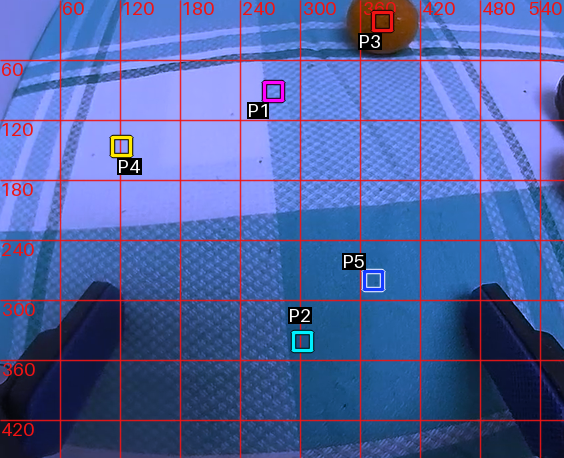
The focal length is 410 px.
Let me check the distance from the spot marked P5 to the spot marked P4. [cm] 10.2
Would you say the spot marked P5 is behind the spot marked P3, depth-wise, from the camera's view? no
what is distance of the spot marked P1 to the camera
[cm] 15.7
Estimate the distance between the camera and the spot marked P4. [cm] 14.6
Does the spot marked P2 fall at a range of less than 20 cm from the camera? yes
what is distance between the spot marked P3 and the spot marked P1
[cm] 5.5
